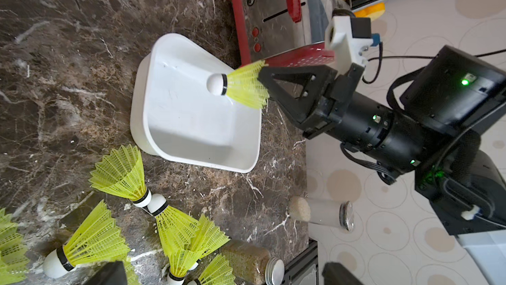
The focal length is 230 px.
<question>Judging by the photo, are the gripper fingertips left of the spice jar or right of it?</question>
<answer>Left.</answer>
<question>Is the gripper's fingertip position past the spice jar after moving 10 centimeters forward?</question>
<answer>No.</answer>
